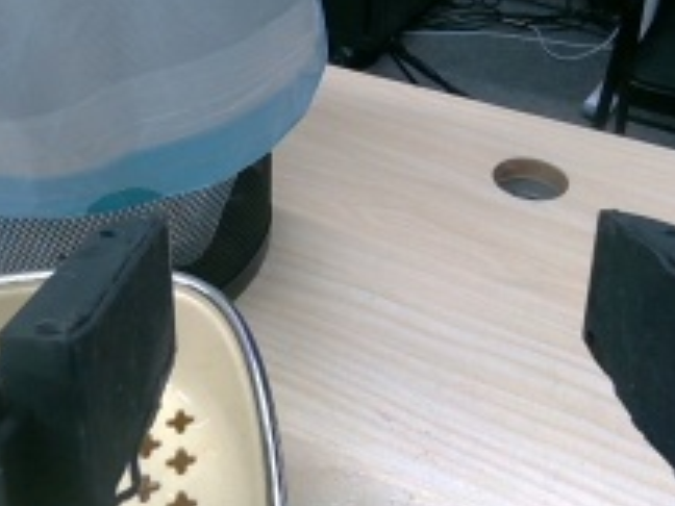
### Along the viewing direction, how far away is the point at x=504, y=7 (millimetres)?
2310mm

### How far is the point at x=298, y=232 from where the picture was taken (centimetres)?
41.3cm

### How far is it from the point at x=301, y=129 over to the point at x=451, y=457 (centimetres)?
28.5cm

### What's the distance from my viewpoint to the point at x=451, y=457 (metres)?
0.298m

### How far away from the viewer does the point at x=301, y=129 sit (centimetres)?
50.6cm

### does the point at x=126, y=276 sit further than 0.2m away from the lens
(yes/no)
no

